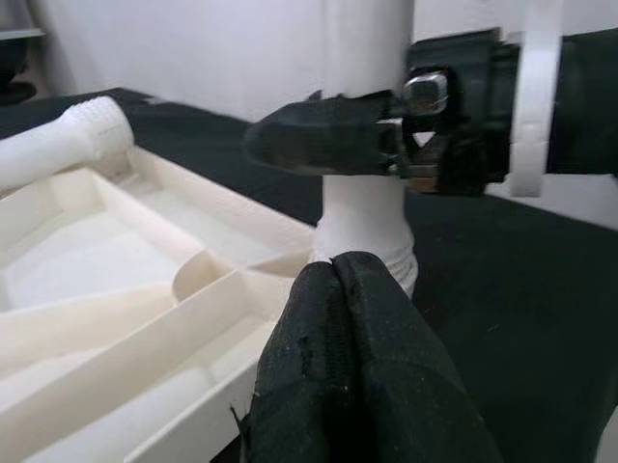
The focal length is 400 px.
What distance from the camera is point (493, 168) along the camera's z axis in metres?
0.122

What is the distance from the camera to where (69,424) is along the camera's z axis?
5.78 inches

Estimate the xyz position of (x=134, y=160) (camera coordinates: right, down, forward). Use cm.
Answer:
(-16.2, -6.4, 35.9)

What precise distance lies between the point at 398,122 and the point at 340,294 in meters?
0.069

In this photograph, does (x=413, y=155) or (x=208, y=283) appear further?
(x=208, y=283)

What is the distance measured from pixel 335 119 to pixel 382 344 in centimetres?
8.7

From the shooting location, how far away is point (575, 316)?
225mm

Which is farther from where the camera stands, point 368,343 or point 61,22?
point 61,22

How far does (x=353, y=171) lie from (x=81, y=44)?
913mm

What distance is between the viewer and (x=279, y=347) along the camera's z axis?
0.219 ft

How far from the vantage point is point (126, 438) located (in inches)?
5.64

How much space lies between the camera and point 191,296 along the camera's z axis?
0.620 ft

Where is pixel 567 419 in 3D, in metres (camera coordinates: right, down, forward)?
(0.113, 0.083, 0.174)

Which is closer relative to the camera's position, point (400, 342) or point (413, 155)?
point (400, 342)

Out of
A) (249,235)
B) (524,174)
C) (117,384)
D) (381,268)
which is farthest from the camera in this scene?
(249,235)

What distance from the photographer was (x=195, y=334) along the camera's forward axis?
183 mm

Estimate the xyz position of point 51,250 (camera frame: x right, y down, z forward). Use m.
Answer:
(-0.182, 0.013, 0.273)

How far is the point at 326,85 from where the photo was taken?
14.5cm

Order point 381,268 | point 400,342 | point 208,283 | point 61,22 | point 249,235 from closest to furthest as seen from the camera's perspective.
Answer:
point 400,342 → point 381,268 → point 208,283 → point 249,235 → point 61,22

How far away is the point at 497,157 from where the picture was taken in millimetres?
120

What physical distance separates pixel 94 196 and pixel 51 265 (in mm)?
85

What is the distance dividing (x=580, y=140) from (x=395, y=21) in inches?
2.66

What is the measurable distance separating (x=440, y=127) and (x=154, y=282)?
0.622 ft
